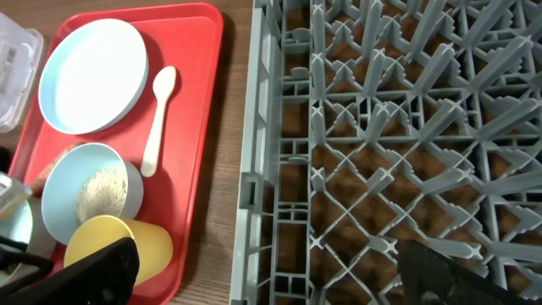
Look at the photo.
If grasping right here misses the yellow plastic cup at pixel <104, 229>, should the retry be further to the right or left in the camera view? left
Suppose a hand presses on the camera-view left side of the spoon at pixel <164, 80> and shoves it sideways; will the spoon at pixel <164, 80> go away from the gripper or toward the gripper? toward the gripper
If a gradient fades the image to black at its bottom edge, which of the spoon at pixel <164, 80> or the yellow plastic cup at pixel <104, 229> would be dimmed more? the yellow plastic cup
